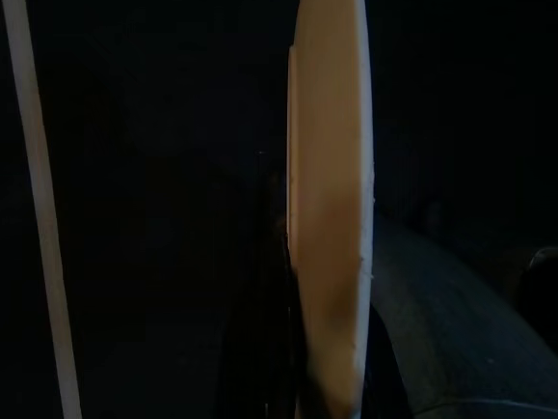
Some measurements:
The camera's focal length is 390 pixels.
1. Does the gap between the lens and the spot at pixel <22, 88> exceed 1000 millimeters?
No
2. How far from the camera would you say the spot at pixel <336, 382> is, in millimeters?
65 millimeters
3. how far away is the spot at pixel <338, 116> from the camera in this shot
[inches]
2.7 inches
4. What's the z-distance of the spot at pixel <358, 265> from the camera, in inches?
2.3 inches
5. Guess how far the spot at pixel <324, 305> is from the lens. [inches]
2.7 inches
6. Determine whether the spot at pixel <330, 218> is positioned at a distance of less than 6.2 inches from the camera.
Yes
